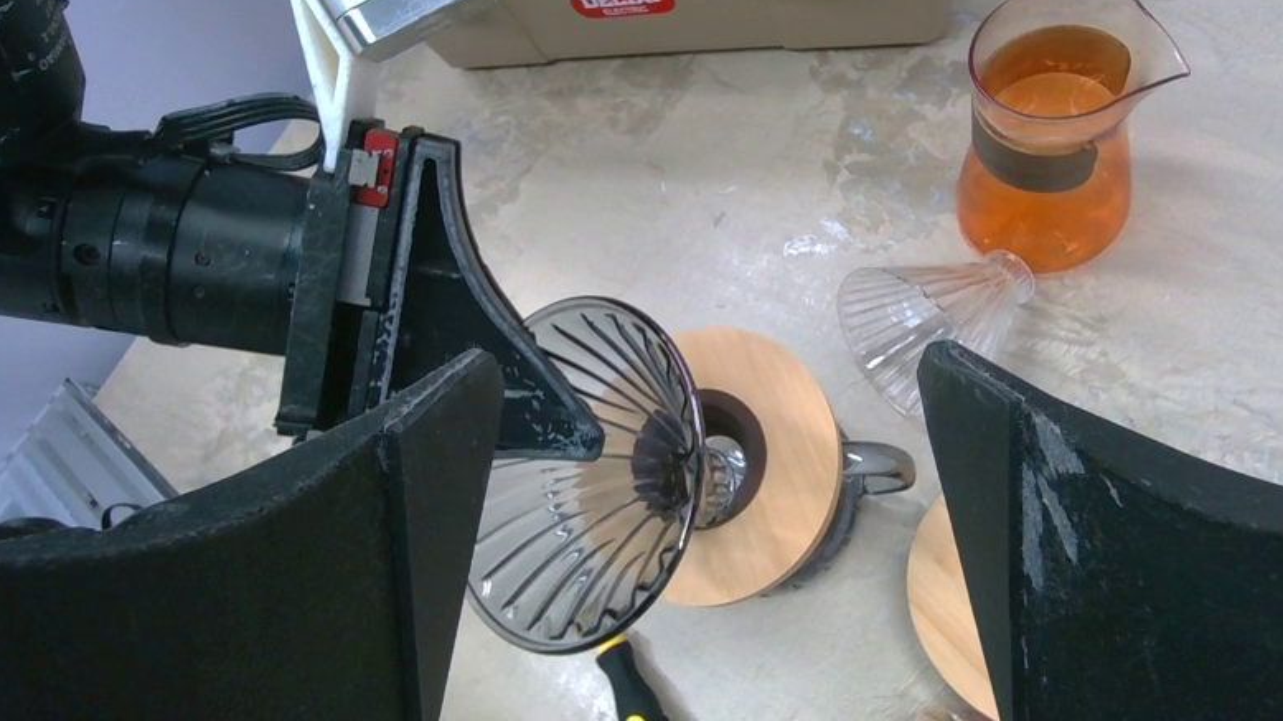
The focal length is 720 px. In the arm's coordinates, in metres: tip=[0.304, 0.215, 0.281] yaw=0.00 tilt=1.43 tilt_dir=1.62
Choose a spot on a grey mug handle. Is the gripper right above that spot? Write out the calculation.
Grey mug handle: pixel (879, 464)
Spot straight below the gripper: (867, 672)
Error right in the picture: about 0.026 m
Error up in the picture: about 0.068 m
Picture right, in the arm's axes = (cos(yaw), sin(yaw)) = (cos(0.00), sin(0.00)) = (1.000, 0.000)
Picture up, in the arm's axes = (-sin(yaw), cos(yaw)) = (0.000, 1.000)
Move = error right * picture right + error up * picture up = 0.026 * (1.000, 0.000) + 0.068 * (0.000, 1.000) = (0.026, 0.068) m
New position = tip + move = (0.304, 0.215) + (0.026, 0.068) = (0.330, 0.283) m
Distance to move = sqrt(0.026^2 + 0.068^2) = 0.073 m
Lined up (within 0.02 m)? 0.073 >= 0.02, so no
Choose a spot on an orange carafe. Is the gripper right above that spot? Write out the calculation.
Orange carafe: pixel (1074, 51)
Spot straight below the gripper: (867, 672)
Error right in the picture: about 0.144 m
Error up in the picture: about 0.226 m
Picture right, in the arm's axes = (cos(yaw), sin(yaw)) = (cos(0.00), sin(0.00)) = (1.000, 0.000)
Picture up, in the arm's axes = (-sin(yaw), cos(yaw)) = (0.000, 1.000)
Move = error right * picture right + error up * picture up = 0.144 * (1.000, 0.000) + 0.226 * (0.000, 1.000) = (0.144, 0.226) m
New position = tip + move = (0.304, 0.215) + (0.144, 0.226) = (0.448, 0.441) m
Distance to move = sqrt(0.144^2 + 0.226^2) = 0.268 m
Lined up (within 0.02 m)? 0.268 >= 0.02, so no
